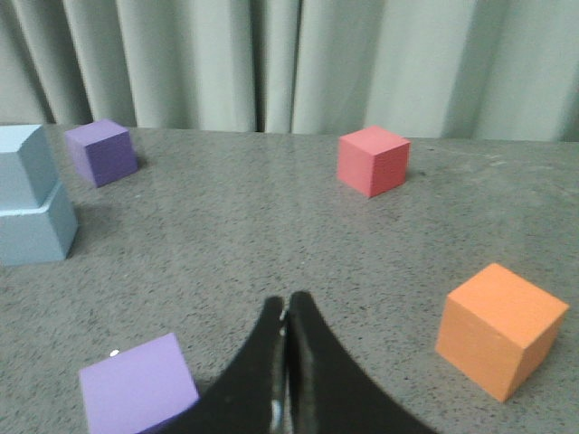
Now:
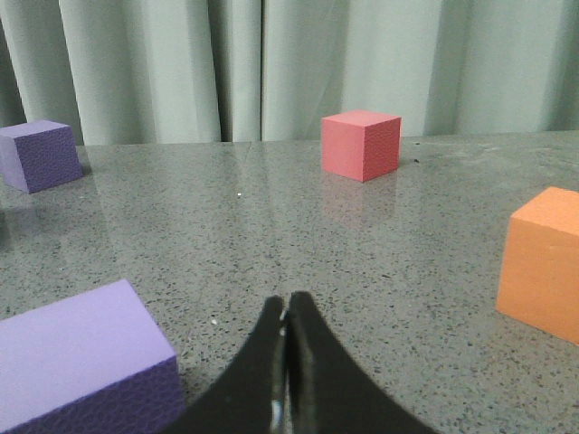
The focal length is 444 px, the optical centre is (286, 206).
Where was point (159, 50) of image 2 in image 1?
[203, 49]
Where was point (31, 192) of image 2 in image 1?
[98, 186]
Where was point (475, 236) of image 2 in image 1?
[445, 272]
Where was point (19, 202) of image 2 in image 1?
[89, 198]
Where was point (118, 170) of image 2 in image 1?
[166, 164]
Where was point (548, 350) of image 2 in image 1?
[460, 390]
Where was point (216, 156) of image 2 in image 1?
[249, 152]
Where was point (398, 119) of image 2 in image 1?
[407, 144]
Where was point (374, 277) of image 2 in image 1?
[354, 308]
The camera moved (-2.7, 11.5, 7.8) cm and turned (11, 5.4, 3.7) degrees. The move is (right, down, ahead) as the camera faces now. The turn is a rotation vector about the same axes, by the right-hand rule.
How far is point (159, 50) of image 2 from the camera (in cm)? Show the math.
In image 1: (203, 49)
Lens distortion: small
Without the rotation = (203, 49) rotated by (-11, -5.4, -3.7) degrees = (157, 144)
Parallax in y = 144 − 50 = 94 px
Pixels from centre = 144 − 206 = -62 px
Depth = (focal length × move down − pixels from centre × move ahead) ÷ parallax = (444 × 11.5 − (-62) × 7.8) ÷ 94 = (5106 − (-483.6)) ÷ 94 = 5589.6 ÷ 94 = 59.5 cm
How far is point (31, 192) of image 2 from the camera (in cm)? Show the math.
In image 1: (98, 186)
Lens distortion: small
Without the rotation = (98, 186) rotated by (-11, -5.4, -3.7) degrees = (45, 287)
Parallax in y = 287 − 192 = 95 px
Pixels from centre = 287 − 206 = 81 px
Depth = (focal length × move down − pixels from centre × move ahead) ÷ parallax = (444 × 11.5 − 81 × 7.8) ÷ 95 = (5106 − 631.8) ÷ 95 = 4474.2 ÷ 95 = 47.1 cm
